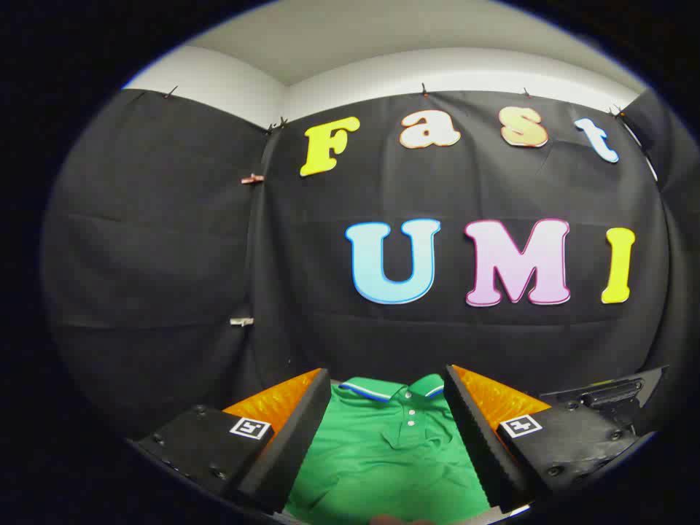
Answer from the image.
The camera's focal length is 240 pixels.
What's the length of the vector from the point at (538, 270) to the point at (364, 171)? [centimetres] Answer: 79.8 cm
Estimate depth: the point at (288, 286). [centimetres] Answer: 108.1 cm
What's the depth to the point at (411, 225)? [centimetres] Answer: 82.6 cm
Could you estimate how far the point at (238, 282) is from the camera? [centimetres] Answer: 113.0 cm
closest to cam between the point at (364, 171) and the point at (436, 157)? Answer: the point at (436, 157)
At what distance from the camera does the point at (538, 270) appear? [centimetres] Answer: 60.2 cm
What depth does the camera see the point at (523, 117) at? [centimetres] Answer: 62.4 cm
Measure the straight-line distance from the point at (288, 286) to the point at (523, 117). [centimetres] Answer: 138.3 cm
